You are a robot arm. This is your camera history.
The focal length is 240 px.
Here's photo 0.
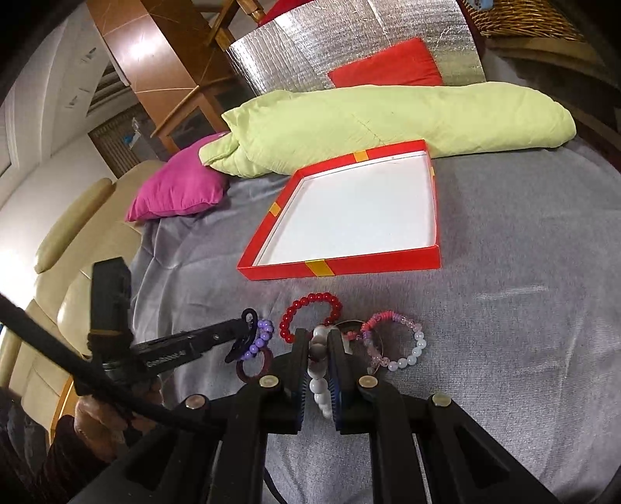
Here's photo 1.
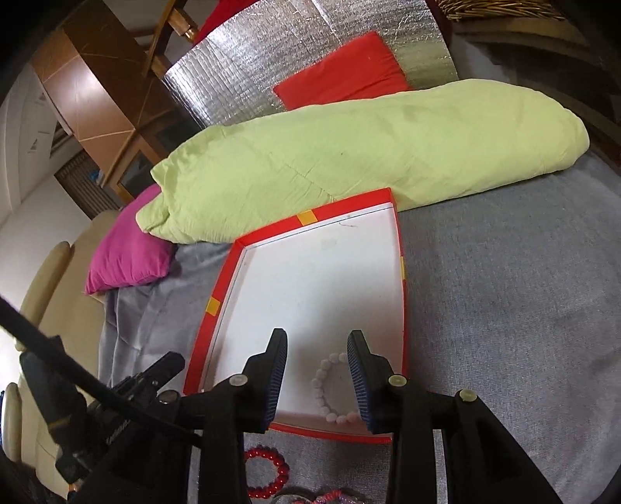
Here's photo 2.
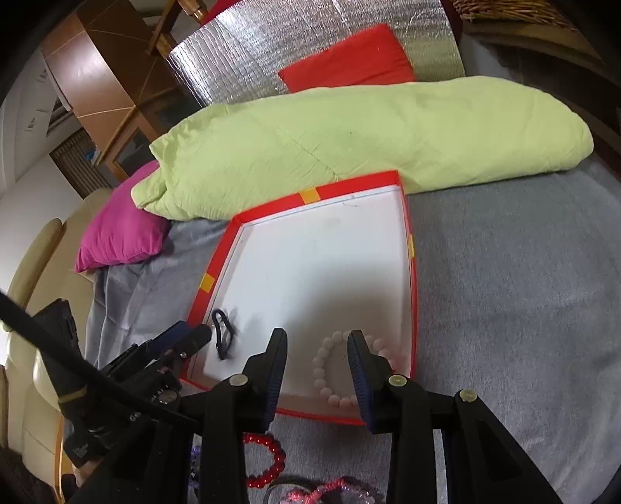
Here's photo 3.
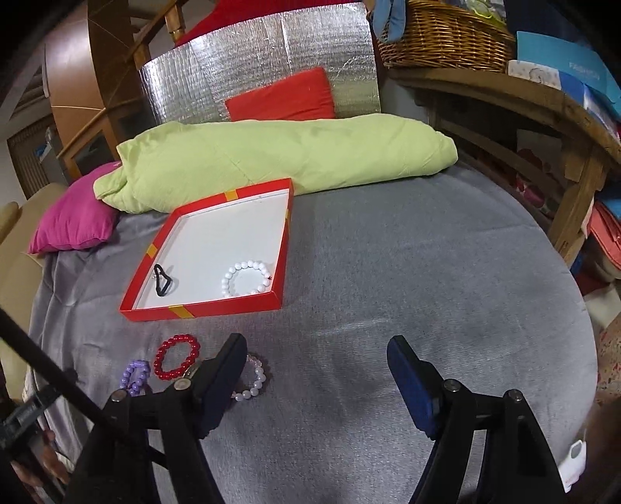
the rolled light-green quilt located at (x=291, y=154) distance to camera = 390mm
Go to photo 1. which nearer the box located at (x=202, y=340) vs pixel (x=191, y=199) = the box located at (x=202, y=340)
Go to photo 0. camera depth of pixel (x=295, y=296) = 276mm
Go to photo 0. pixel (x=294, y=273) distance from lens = 292mm
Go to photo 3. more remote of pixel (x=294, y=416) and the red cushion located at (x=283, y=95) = the red cushion located at (x=283, y=95)
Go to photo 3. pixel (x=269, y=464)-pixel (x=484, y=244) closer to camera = pixel (x=269, y=464)
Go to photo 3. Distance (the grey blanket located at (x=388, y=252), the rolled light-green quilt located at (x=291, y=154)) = 250mm
